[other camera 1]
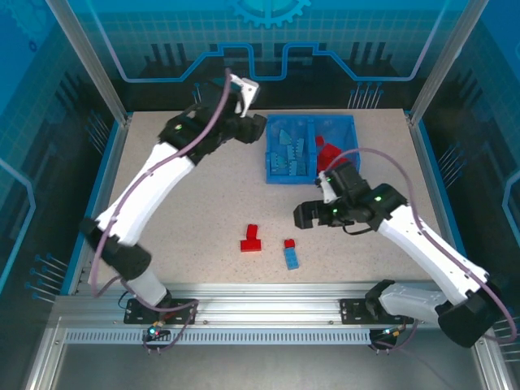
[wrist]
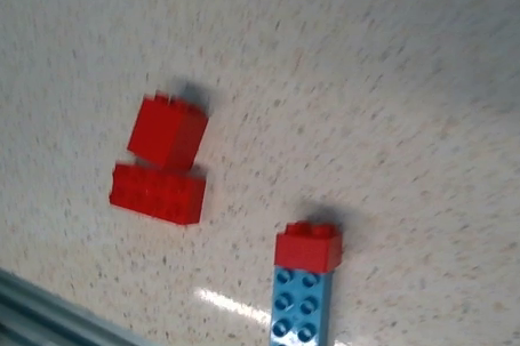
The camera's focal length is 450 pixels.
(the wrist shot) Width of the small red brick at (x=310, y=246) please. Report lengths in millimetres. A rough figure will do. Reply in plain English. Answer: Close to 39 millimeters.
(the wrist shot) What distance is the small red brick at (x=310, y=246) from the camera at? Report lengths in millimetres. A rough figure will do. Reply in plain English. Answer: Maybe 248 millimeters.
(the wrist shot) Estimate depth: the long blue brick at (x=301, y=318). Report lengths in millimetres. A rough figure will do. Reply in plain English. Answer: 265 millimeters or so.
